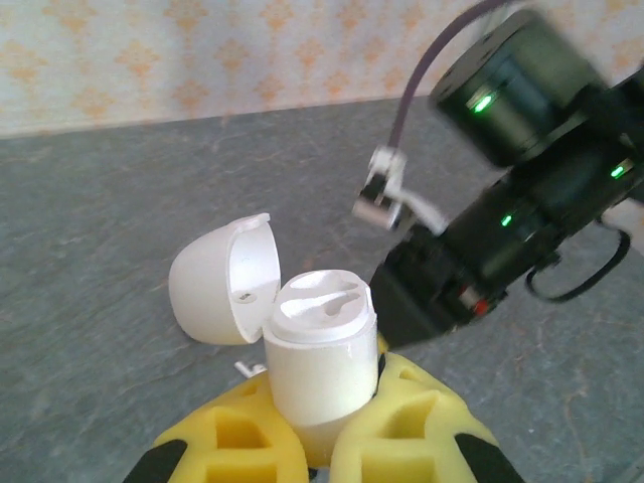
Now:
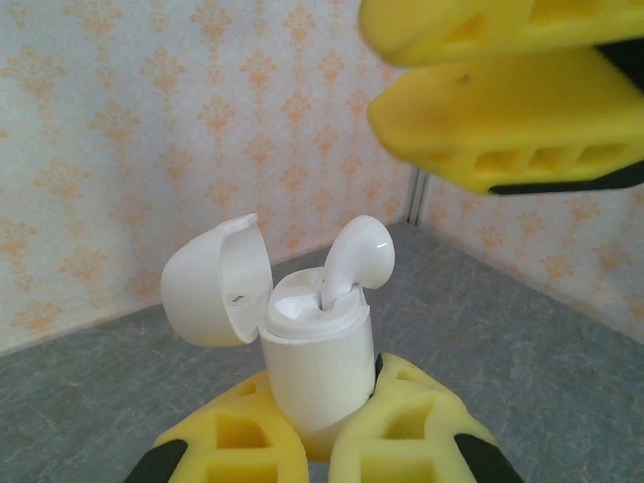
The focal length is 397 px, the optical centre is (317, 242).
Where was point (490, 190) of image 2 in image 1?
moved
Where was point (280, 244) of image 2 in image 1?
[322, 87]
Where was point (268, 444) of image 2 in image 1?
on the gripper
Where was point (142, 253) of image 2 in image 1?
[191, 62]
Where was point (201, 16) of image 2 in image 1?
out of view
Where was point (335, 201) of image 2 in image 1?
[386, 54]
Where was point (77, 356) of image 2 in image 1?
[127, 147]
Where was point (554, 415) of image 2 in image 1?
[533, 282]
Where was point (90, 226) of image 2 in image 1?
[146, 20]
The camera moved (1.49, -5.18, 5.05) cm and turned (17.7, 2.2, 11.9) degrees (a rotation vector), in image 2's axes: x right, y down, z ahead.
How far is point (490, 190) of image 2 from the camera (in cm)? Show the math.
Match in image 1: it moved, so can't triangulate
Depth by eye ≈ 10.4 cm
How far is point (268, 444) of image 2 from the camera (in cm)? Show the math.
Match in image 1: it moves with the camera, so can't triangulate
Depth by eye ≈ 6.3 cm
